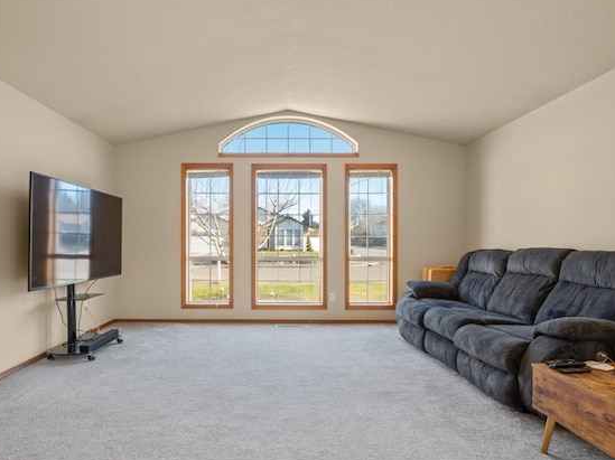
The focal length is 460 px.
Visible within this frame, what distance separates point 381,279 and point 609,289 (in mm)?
3303

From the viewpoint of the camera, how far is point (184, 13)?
318 cm

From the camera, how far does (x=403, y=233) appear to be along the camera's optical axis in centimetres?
626

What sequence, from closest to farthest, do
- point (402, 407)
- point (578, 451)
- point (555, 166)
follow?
point (578, 451)
point (402, 407)
point (555, 166)

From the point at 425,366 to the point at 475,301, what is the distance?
109 centimetres

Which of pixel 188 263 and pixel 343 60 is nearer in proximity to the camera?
pixel 343 60

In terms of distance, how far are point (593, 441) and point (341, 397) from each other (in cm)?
158

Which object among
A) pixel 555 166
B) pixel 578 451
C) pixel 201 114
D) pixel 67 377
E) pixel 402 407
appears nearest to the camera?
pixel 578 451

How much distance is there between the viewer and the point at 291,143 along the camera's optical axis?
6.30 metres

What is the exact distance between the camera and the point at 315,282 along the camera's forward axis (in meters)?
6.28

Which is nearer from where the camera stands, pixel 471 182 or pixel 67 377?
pixel 67 377

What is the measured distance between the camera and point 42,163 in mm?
4307

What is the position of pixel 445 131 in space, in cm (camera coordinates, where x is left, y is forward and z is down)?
(-174, 589, -124)

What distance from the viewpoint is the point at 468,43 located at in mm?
3515

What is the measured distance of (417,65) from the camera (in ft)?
13.3

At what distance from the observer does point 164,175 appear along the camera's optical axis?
6124 mm

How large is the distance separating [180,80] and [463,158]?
3972 millimetres

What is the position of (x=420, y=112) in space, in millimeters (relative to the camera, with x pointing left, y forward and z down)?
(-1283, 5297, -1336)

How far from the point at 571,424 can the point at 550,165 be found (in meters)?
2.92

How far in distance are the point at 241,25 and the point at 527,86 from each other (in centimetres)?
255

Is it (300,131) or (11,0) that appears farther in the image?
(300,131)

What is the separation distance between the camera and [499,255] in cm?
478

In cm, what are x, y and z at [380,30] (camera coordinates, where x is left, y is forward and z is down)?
(-55, 352, -150)
